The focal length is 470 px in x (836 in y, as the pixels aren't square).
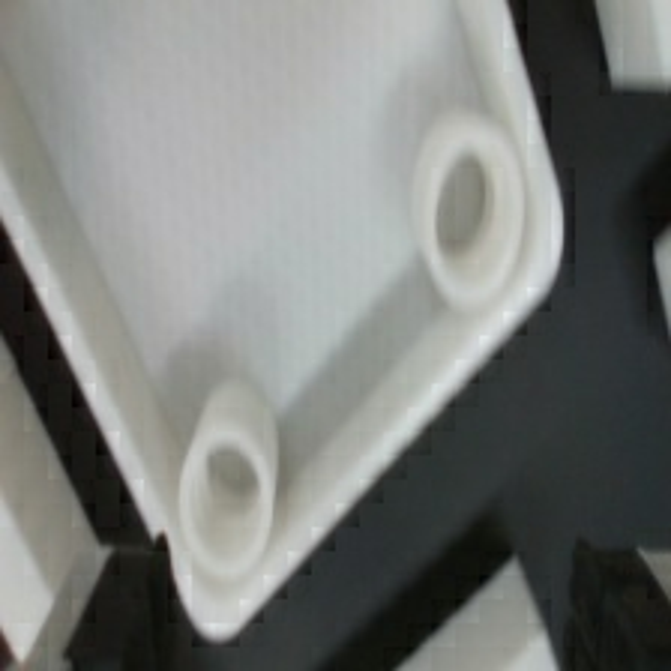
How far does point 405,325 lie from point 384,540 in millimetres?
55

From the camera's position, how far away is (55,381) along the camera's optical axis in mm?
184

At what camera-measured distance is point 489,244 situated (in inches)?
6.39

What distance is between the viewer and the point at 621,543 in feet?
0.697

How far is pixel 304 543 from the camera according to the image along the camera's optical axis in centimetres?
17.6

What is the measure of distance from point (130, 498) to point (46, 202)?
72 mm

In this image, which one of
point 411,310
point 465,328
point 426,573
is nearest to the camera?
point 465,328

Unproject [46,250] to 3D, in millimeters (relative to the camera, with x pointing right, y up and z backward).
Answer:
(-96, 15, -156)

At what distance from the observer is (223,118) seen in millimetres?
172

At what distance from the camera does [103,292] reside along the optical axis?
17.7 cm

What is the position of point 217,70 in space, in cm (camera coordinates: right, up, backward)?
(-4.4, 5.2, -16.9)

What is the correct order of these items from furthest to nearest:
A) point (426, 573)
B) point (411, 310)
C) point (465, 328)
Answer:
point (426, 573) → point (411, 310) → point (465, 328)

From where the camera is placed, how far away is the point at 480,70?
171mm

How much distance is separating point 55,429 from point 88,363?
0.043 m

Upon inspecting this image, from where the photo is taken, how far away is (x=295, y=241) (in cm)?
18.0

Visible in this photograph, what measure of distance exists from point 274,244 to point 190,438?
5.7 cm

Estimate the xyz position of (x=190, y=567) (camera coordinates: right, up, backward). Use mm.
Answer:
(-55, -49, -175)

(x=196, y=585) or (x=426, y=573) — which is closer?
(x=196, y=585)

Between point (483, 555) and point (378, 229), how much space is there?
0.096m

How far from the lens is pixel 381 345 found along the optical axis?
0.189 meters

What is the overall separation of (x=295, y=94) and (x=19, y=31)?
9.6 centimetres
